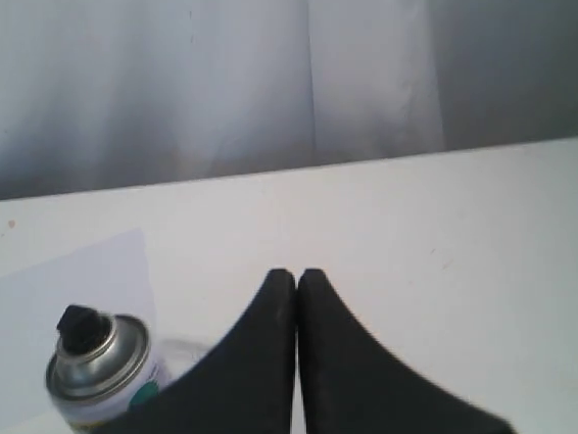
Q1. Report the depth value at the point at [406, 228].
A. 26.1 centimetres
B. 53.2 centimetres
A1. B

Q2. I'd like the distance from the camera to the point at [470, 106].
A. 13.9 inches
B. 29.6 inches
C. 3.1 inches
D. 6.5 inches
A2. B

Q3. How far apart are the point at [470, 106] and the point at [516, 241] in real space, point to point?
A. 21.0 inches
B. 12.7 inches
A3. B

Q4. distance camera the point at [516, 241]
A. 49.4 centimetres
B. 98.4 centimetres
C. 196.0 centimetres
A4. A

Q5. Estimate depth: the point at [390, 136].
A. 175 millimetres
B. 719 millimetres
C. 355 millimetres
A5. B

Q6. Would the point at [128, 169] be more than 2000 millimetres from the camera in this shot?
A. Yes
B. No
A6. B

